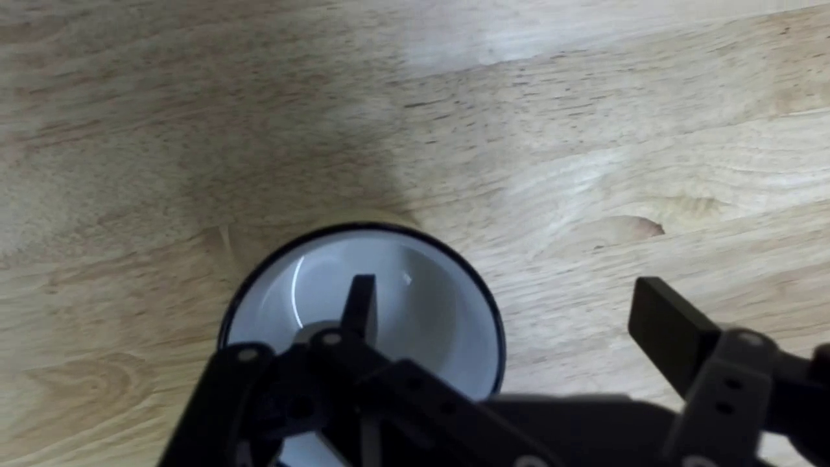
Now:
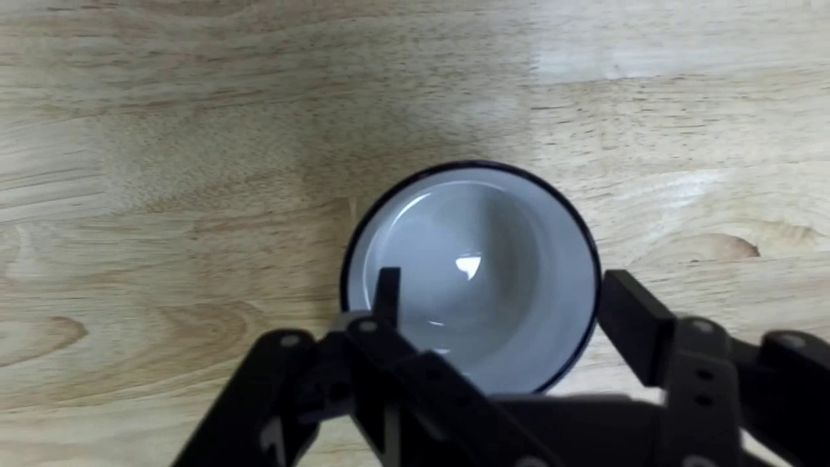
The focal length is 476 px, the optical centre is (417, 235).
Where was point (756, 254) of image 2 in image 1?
[660, 232]
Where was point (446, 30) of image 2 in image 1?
[298, 30]
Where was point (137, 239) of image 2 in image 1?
out of view
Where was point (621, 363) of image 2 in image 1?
[536, 360]
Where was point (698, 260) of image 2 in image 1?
[602, 246]
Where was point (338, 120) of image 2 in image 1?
[192, 143]
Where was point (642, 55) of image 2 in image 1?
[517, 35]
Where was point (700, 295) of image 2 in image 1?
[609, 280]
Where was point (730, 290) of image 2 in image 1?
[639, 271]
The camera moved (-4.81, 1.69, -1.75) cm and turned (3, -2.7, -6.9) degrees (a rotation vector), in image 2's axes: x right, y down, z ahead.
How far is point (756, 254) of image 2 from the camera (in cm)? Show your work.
Same point in image 1: (660, 232)
Lens distortion: small
Without the rotation = (660, 232) rotated by (-3, 2.7, 6.9) degrees = (687, 289)
Shift in x = 687 - 756 = -69 px
Pixels from centre = 687 - 417 = 270 px
Depth = (focal length * move right - pixels from centre * move ahead) / shift = (476 * (-4.81) - 270 * (-1.75)) / (-69) = (-2289.56 - (-472.5)) / (-69) = -1817.06 / (-69) = 26.3 cm
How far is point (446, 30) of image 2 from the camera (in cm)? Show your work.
Same point in image 1: (298, 30)
Lens distortion: small
Without the rotation = (298, 30) rotated by (-3, 2.7, 6.9) degrees = (347, 50)
Shift in x = 347 - 446 = -99 px
Pixels from centre = 347 - 417 = -70 px
Depth = (focal length * move right - pixels from centre * move ahead) / shift = (476 * (-4.81) - (-70) * (-1.75)) / (-99) = (-2289.56 - 122.5) / (-99) = -2412.06 / (-99) = 24.4 cm
